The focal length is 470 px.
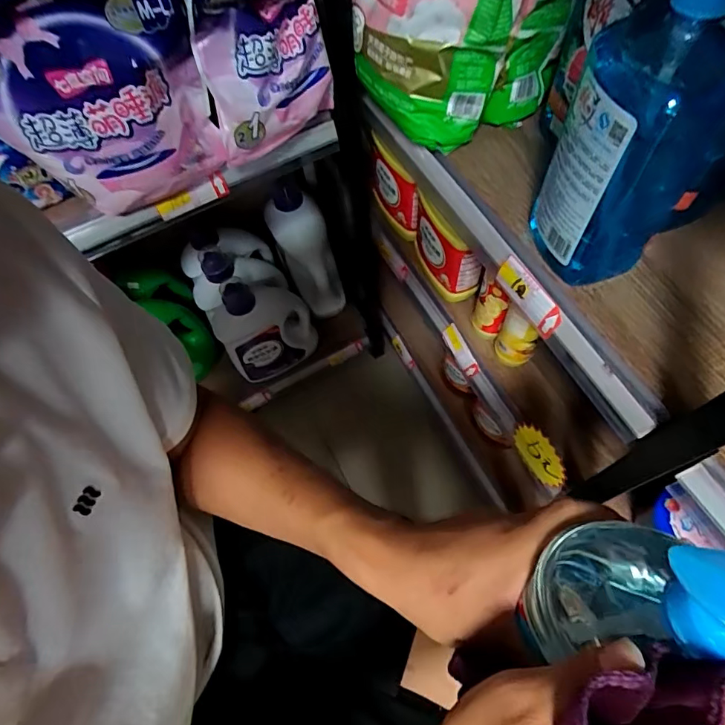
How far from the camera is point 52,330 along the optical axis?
0.221m

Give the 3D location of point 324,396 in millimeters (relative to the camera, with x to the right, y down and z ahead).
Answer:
(-106, 93, 1292)

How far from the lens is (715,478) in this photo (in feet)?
1.281

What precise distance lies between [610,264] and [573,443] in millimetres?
352

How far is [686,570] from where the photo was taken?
191mm

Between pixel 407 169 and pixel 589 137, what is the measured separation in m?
0.384

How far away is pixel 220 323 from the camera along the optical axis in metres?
1.024

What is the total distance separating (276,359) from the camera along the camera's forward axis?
1081 millimetres

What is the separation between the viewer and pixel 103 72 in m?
0.436

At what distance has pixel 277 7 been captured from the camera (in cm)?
49.7

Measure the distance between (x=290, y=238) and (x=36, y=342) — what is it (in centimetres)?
83.2

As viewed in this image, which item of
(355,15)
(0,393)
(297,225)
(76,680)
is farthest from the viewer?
(297,225)

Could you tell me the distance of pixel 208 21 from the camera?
462 millimetres

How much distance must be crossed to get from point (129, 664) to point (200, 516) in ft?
0.381

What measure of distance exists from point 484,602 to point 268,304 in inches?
31.96

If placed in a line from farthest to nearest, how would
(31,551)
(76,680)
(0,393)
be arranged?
(76,680) → (31,551) → (0,393)

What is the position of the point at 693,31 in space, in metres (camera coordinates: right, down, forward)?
(0.214, -0.214, 0.303)

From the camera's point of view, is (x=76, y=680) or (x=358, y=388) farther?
(x=358, y=388)

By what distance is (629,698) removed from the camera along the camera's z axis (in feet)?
0.634

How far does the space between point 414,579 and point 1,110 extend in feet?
1.822

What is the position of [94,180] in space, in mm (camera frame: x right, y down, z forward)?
(-299, -204, 523)

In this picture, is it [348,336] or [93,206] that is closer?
[93,206]

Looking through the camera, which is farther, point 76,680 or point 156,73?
point 156,73
